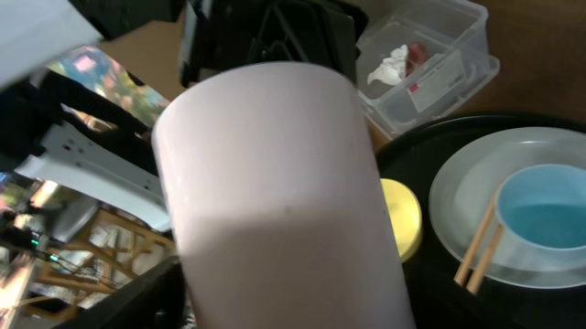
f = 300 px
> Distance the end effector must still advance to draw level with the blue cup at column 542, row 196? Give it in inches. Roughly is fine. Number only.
7
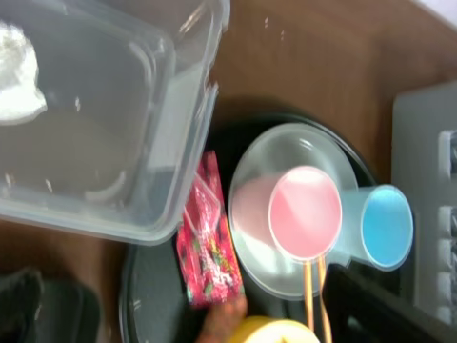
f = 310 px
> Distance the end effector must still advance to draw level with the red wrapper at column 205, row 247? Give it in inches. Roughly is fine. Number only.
6
